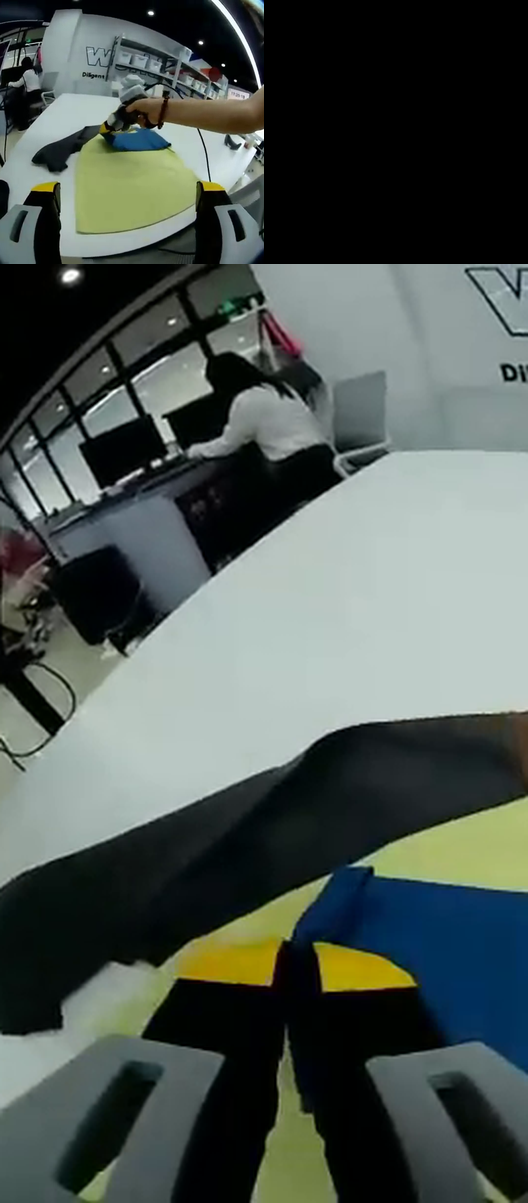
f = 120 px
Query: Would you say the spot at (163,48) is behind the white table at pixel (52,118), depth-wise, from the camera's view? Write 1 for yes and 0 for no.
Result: 1
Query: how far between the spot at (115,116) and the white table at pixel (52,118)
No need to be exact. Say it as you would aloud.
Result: Thirty-nine centimetres.
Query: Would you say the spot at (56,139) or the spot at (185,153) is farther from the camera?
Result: The spot at (185,153).
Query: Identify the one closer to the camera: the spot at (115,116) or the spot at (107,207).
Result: The spot at (107,207).
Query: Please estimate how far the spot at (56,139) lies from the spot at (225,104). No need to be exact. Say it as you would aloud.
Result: Fifty centimetres.
